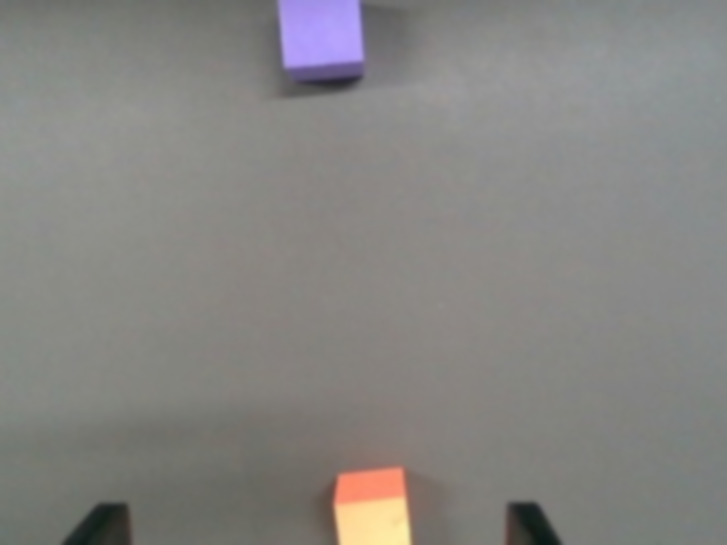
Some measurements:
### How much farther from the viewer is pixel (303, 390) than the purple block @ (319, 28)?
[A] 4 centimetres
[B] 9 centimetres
[B] 9 centimetres

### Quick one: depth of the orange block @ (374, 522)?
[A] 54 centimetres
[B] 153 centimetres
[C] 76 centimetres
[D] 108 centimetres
[A] 54 centimetres

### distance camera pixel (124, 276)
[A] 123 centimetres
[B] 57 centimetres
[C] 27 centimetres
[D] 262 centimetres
[B] 57 centimetres

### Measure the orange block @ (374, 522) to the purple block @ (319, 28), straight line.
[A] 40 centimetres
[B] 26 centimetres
[A] 40 centimetres

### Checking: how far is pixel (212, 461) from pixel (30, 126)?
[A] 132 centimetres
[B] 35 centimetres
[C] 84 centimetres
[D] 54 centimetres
[B] 35 centimetres

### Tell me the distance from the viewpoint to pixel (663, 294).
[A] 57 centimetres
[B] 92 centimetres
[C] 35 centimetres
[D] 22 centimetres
[A] 57 centimetres

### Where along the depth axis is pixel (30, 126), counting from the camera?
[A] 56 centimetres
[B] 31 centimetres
[A] 56 centimetres

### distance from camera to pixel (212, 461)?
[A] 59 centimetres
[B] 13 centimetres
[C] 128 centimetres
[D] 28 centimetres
[A] 59 centimetres

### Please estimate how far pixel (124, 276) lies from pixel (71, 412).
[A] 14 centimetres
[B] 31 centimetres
[A] 14 centimetres

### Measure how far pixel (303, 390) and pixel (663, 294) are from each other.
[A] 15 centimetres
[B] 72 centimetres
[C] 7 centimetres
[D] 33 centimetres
[D] 33 centimetres

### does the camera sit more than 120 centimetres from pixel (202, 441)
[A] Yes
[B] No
[B] No

